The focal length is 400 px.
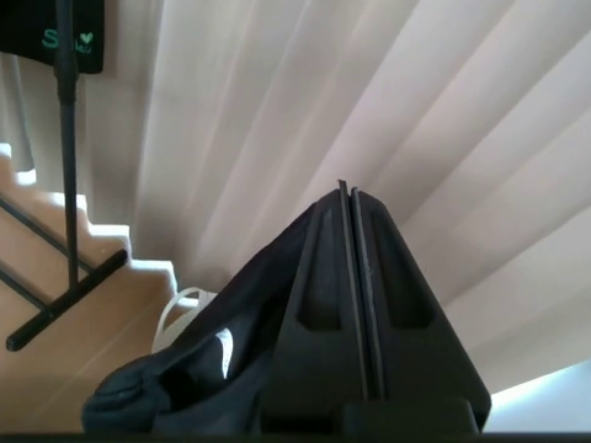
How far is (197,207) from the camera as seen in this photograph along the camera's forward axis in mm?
1051

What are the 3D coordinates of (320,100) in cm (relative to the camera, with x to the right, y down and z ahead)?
(4.3, -20.3, 67.0)

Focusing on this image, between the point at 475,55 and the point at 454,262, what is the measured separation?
35.6 centimetres

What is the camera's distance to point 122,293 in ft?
4.140

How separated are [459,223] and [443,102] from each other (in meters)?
0.206

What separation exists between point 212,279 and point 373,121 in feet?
2.539

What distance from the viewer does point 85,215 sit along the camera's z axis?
1.357m

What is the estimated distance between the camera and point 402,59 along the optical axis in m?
0.555

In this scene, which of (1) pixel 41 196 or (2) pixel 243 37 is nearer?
(2) pixel 243 37

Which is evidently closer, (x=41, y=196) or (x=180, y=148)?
(x=180, y=148)

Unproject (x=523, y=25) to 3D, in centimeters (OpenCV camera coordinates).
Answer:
(27.0, -23.2, 45.4)

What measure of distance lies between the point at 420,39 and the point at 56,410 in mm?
1162

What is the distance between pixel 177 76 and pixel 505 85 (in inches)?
23.53

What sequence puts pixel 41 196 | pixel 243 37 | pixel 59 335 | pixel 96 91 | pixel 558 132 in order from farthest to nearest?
pixel 41 196
pixel 59 335
pixel 96 91
pixel 243 37
pixel 558 132

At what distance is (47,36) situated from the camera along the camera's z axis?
0.775 meters

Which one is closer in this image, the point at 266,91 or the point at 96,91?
the point at 266,91

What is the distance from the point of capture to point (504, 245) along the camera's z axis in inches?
24.68

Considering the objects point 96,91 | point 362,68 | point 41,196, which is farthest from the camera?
point 41,196

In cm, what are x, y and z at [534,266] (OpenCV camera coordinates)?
(38.4, 7.2, 61.4)

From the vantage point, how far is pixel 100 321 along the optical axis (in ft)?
3.902

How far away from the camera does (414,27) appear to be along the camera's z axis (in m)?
0.522

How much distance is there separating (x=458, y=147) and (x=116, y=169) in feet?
3.062

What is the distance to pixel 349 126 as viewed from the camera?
0.657m
